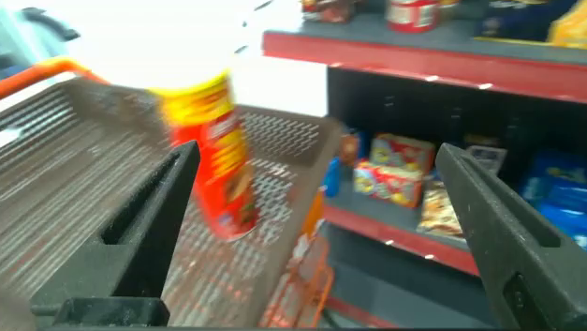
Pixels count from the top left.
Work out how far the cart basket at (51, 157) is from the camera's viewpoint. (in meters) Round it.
Maybe 0.51 m.
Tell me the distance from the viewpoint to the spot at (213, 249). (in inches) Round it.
15 in.
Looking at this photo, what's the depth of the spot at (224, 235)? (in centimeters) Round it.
The spot at (224, 235) sits about 38 cm away.
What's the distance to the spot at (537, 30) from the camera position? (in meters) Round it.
Around 0.41 m.
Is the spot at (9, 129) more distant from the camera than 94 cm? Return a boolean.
false
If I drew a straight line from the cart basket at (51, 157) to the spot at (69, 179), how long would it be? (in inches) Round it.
My estimate is 3 in.
